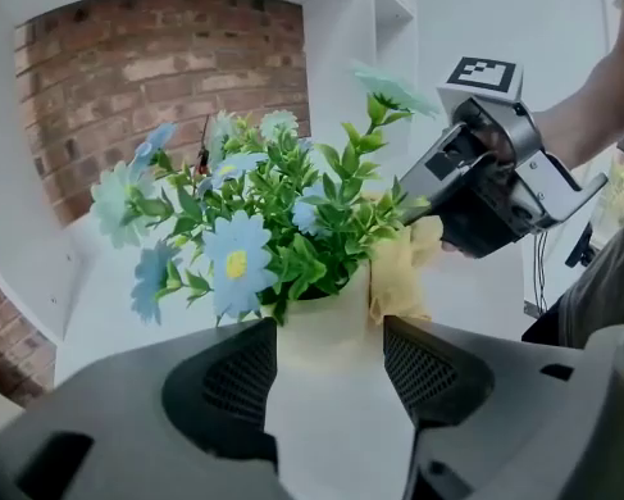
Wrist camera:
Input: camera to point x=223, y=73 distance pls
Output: 36.4 centimetres
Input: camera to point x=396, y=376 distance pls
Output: 8.3 centimetres
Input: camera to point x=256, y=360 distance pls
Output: 7.8 centimetres
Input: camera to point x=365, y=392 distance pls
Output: 13.1 centimetres
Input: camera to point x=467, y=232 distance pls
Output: 14.0 centimetres
